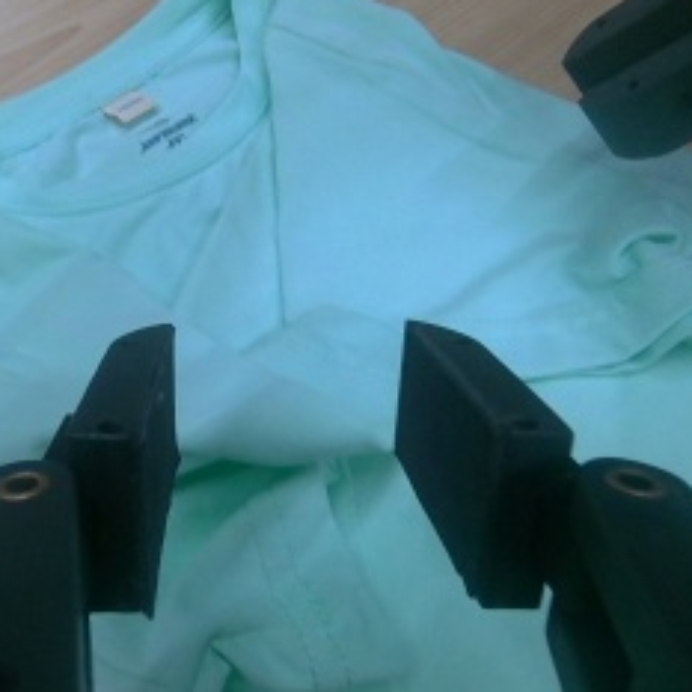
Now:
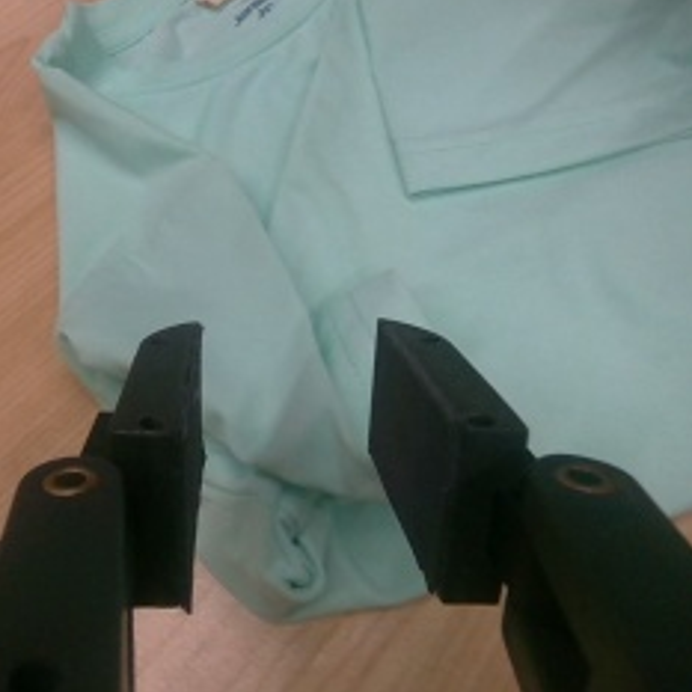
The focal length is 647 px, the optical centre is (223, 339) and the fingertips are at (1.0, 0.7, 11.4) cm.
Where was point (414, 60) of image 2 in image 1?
[321, 231]
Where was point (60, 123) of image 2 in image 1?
out of view
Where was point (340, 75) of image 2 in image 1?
[241, 233]
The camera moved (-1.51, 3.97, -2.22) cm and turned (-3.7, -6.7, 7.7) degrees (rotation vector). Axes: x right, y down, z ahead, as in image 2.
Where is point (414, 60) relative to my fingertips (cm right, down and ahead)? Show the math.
Same point in image 1: (321, 231)
Lens distortion: small
Corrected for the turn = (321, 231) rotated by (3.7, 6.7, -7.7) degrees = (383, 167)
Shift in y = 167 - 60 = 107 px
Pixels from centre = 167 - 339 = -172 px
Depth = (focal length * move down - pixels from centre * move ahead) / shift = (647 * 3.97 - (-172) * (-2.22)) / 107 = (2568.59 - 381.84) / 107 = 2186.75 / 107 = 20.4 cm
Right of the camera = (x - centre x) * depth / focal length = (414 - 223) * 20.4 / 647 = 6.0 cm
Down from the camera = (y - centre y) * depth / focal length = (60 - 339) * 20.4 / 647 = -8.8 cm
From the fingertips = (right, down, depth) - fingertips = (6.0, -8.8, 20.4) - (1.0, 0.7, 11.4) = (5.0, -9.5, 9.0) cm
Between the fingers? no
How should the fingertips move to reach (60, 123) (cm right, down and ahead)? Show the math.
Same point in image 1: out of view, so can't triangulate
Depth by eye ≈ 21.1 cm
Right of the camera = (x - centre x) * depth / focal length = (60 - 223) * 21.1 / 647 = -5.3 cm
Down from the camera = (y - centre y) * depth / focal length = (123 - 339) * 21.1 / 647 = -7.0 cm
From the fingertips = (right, down, depth) - fingertips = (-5.3, -7.0, 21.1) - (1.0, 0.7, 11.4) = (-6.3, -7.7, 9.7) cm
Between the fingers? no
